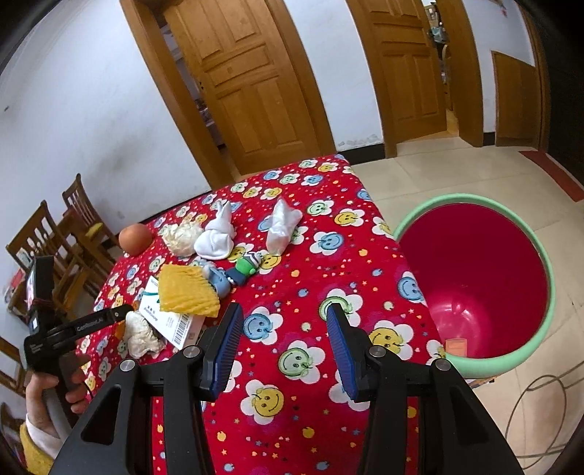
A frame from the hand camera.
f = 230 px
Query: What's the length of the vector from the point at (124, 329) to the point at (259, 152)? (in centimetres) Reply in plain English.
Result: In the real scene, the point at (124, 329) and the point at (259, 152) are separated by 178.6 cm, point to point.
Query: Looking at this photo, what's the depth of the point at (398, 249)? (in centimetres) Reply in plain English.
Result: The picture puts the point at (398, 249) at a depth of 21.5 cm.
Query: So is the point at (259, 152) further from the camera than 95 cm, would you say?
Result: yes
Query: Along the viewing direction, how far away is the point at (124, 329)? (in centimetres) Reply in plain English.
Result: The z-distance from the camera to the point at (124, 329) is 22.3 cm.
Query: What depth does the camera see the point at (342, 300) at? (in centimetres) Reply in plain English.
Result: The z-distance from the camera to the point at (342, 300) is 19.4 cm.
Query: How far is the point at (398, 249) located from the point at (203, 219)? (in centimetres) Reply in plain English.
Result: Measured in 3D, the distance from the point at (398, 249) to the point at (203, 219) is 33.5 cm.
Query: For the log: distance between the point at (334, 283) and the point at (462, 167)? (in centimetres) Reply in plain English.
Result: As the crow flies, the point at (334, 283) to the point at (462, 167) is 159.4 cm.
